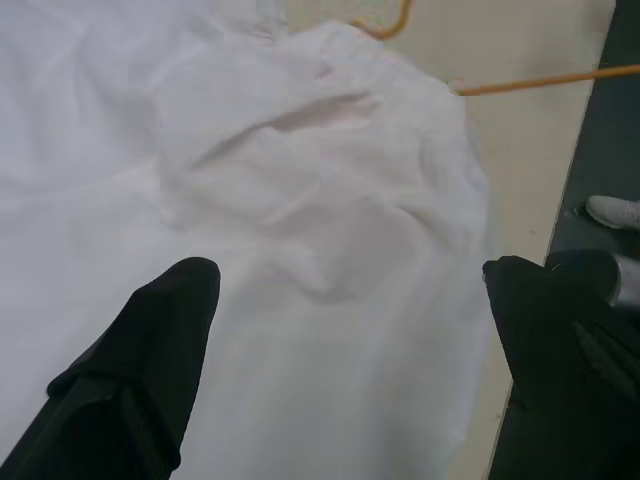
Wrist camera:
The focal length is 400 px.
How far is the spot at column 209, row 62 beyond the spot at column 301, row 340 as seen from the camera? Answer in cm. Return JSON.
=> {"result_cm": 9.7}
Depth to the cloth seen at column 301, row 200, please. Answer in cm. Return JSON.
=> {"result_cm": 20.5}
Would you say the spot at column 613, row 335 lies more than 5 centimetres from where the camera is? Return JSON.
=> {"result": true}
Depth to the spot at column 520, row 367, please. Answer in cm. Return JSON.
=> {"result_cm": 8.2}
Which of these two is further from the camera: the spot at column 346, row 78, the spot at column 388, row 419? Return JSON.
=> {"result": "spot at column 346, row 78"}
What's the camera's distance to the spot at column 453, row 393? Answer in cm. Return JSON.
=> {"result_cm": 16.3}
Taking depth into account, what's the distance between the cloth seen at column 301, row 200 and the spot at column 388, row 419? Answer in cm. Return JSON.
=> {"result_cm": 11.1}
